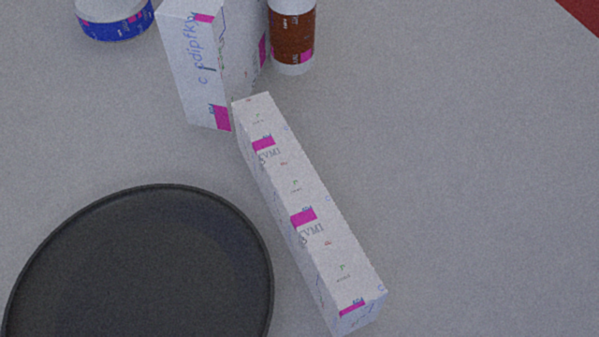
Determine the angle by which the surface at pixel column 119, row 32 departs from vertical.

0 deg

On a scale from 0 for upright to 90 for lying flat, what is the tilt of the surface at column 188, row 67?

0 deg

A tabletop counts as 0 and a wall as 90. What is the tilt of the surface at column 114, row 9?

0 deg

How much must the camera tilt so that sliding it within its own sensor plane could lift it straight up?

55 deg

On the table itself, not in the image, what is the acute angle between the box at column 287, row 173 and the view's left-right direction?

65 deg

